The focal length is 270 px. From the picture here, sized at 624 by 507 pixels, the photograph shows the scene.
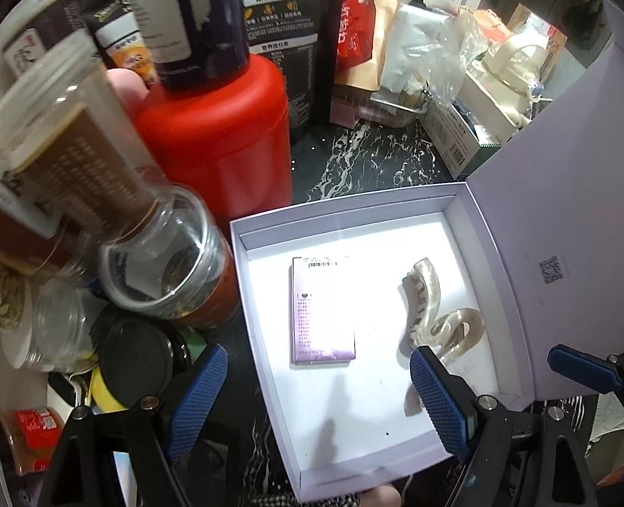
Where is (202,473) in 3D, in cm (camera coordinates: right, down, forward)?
(-9.3, 17.9, 15.2)

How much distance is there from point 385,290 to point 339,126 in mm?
215

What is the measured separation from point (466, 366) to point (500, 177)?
18.2cm

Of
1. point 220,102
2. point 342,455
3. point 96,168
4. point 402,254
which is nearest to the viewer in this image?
point 96,168

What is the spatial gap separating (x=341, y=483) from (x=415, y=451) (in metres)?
0.07

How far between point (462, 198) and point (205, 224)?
0.23 metres

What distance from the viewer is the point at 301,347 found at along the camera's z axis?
0.21 metres

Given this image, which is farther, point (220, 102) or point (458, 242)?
point (458, 242)

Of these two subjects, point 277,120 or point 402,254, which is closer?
point 277,120

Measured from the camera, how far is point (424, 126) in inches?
12.34

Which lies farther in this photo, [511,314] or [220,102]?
[511,314]

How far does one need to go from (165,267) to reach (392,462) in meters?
0.22

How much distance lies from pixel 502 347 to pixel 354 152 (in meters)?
0.27

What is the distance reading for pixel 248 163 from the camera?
15.5 cm

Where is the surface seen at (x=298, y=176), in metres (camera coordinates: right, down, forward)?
(-0.015, -0.085, 0.286)

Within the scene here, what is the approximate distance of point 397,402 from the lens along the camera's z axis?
20.4 cm

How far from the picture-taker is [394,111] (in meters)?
0.28

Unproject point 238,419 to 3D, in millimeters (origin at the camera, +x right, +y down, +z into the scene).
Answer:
(-66, 145, 197)

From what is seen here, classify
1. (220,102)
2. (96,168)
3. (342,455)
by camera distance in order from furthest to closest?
(342,455) > (220,102) > (96,168)

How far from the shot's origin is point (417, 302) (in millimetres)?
235

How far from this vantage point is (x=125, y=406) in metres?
0.13

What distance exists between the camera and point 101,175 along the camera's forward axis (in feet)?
0.27

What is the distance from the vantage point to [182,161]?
5.17 inches
